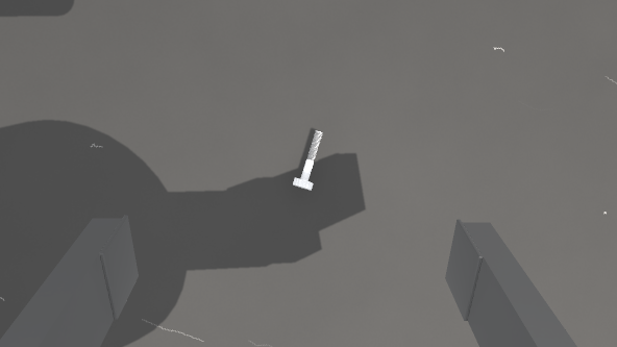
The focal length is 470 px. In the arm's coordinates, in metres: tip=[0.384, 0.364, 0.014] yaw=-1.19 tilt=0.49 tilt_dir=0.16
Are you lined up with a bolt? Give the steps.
Bolt: at (309, 164)
Spot straight below the gripper: (277, 231)
Gap right in the picture ≈ 0.010 m
Gap up in the picture ≈ 0.025 m
Picture right, in the arm's axes = (cos(yaw), sin(yaw)) = (cos(-1.19), sin(-1.19)) = (0.372, -0.928)
Picture up, in the arm's axes = (-sin(yaw), cos(yaw)) = (0.928, 0.372)
Move = gap right * picture right + gap up * picture up = 0.010 * (0.372, -0.928) + 0.025 * (0.928, 0.372) = (0.027, 0.000) m
New position = tip + move = (0.384, 0.364) + (0.027, 0.000) = (0.411, 0.364) m
Length of the move = sqrt(0.027^2 + 0.000^2) = 0.027 m
Lined up (within 0.02 m)? 0.027 >= 0.02, so no
